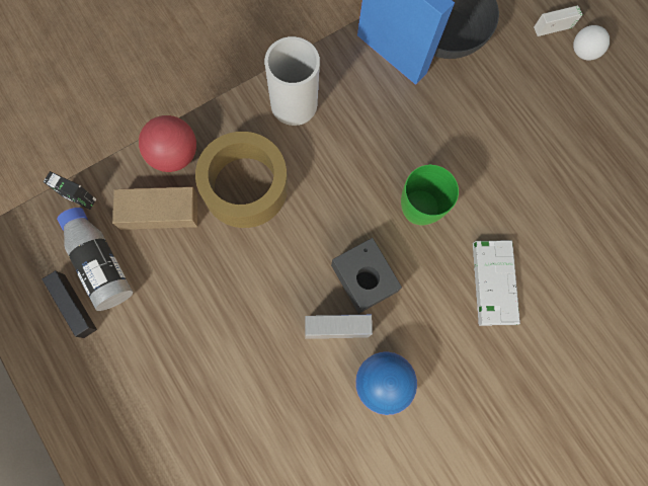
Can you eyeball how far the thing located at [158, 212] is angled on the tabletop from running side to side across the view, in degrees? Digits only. 3
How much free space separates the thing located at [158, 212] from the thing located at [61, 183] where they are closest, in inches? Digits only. 1.2
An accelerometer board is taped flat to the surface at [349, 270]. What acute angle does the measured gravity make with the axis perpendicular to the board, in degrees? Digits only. 0
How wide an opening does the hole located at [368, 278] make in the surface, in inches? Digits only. 1.0
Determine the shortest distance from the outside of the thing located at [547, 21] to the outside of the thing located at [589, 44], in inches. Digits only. 0.7
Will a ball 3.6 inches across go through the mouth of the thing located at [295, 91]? No.
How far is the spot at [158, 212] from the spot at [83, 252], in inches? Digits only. 3.7
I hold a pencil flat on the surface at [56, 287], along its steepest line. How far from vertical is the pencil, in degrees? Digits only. 89
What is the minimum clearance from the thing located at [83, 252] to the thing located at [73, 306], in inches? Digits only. 0.6
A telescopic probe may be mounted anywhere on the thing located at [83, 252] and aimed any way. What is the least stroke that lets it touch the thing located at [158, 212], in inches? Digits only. 0.7
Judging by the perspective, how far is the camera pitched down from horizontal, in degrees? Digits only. 76
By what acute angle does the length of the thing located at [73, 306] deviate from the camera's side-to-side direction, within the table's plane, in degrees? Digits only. 56
